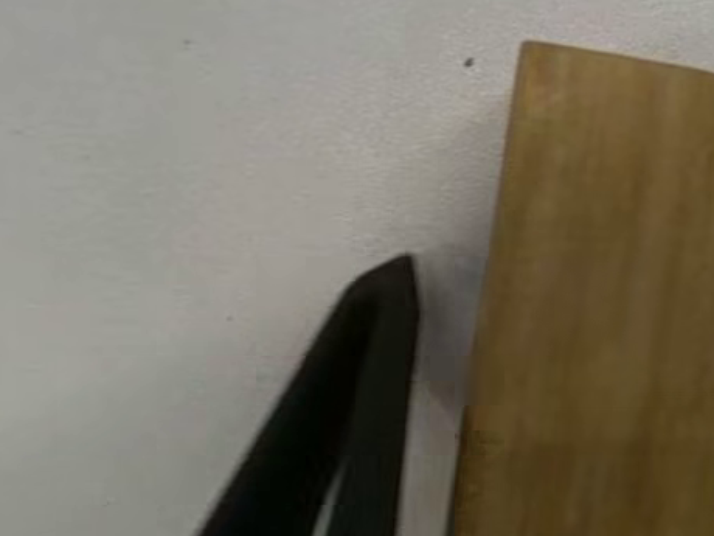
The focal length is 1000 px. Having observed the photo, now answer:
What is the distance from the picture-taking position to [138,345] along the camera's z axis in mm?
131

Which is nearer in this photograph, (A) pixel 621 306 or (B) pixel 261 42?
(A) pixel 621 306

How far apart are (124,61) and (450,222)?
43mm

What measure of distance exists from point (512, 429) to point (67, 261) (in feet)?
0.196

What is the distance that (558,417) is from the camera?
10.5cm

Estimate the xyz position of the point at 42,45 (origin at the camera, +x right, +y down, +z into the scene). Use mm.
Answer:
(-36, -26, 130)

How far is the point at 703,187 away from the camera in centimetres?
10.1

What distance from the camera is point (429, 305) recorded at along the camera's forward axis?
4.86 inches

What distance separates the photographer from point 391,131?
122mm

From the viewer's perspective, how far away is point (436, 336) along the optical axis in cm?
12.3

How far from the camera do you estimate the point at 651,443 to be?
0.338 ft

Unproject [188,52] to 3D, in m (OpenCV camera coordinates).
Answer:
(-0.019, -0.025, 0.127)

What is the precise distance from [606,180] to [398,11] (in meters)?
0.034

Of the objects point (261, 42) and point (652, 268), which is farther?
point (261, 42)

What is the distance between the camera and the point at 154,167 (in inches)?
5.07

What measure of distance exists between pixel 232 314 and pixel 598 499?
51 mm

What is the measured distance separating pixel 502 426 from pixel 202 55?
0.057 meters

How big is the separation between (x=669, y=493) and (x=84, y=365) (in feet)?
0.241

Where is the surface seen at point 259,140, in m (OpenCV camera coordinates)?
(-0.011, -0.015, 0.126)

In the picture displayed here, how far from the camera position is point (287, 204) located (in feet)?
0.412
